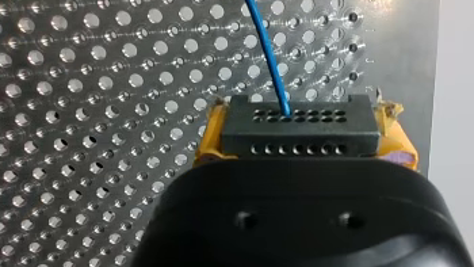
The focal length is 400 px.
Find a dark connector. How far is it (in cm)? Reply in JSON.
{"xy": [298, 126], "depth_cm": 11.1}
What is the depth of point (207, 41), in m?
0.27
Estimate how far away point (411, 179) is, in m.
0.08
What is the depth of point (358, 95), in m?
0.12
